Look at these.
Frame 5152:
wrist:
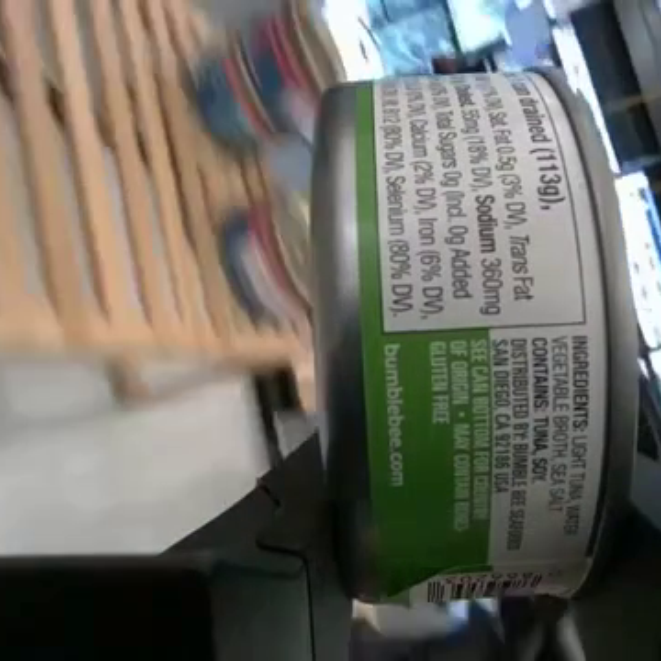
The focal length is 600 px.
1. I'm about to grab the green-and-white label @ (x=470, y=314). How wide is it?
1.0 in
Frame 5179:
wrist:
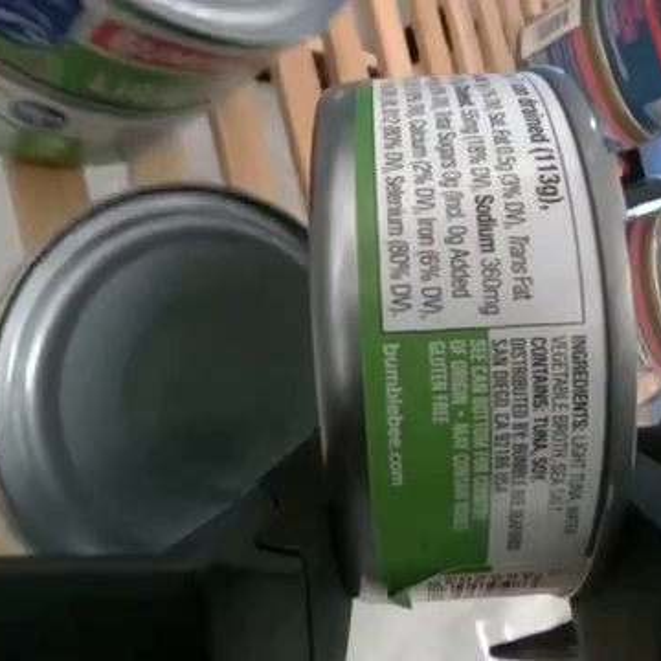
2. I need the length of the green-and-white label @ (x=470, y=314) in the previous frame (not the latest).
2.6 in
